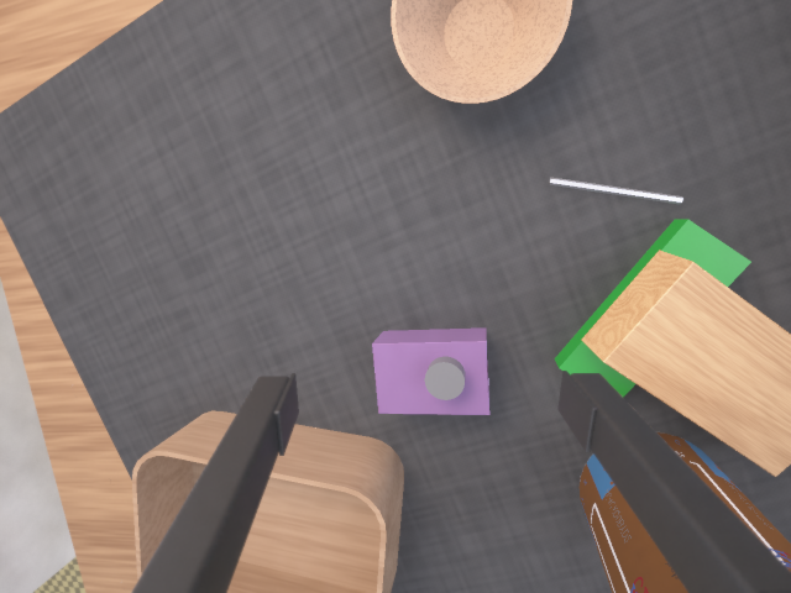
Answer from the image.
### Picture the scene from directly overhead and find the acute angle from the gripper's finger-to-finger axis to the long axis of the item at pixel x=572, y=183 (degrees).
10

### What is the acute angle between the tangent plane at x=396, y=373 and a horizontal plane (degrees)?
0

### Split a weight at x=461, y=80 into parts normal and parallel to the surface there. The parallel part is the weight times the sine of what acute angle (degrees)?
50

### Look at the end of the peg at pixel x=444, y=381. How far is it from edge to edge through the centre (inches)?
0.8

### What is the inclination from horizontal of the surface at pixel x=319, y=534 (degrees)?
0

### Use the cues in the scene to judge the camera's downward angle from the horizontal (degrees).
74

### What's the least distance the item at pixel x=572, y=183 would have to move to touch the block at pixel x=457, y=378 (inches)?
3.4

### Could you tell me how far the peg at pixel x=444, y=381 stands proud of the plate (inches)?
0.4

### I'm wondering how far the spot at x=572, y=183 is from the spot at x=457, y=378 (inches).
4.6

